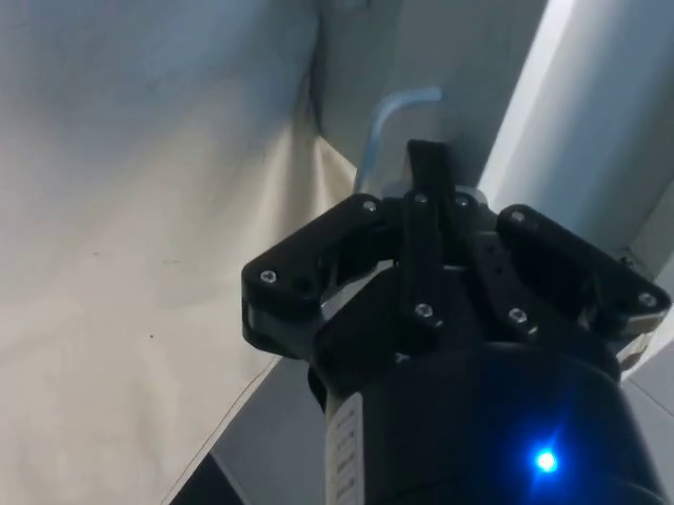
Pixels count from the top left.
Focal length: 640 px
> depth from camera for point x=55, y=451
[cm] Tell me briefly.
Looking through the camera, point x=55, y=451 is about 66.0 centimeters away.
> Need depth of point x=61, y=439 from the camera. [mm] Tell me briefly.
From where the picture was taken, point x=61, y=439 is about 654 millimeters away.
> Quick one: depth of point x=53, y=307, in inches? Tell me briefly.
The distance between the lens and point x=53, y=307 is 21.0 inches.
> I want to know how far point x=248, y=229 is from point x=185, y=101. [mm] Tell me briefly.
A straight line from point x=248, y=229 to point x=185, y=101 would be 167 millimeters long.
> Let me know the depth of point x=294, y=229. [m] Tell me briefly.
Point x=294, y=229 has a depth from the camera of 0.665 meters.
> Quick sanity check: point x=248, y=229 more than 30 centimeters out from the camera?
yes
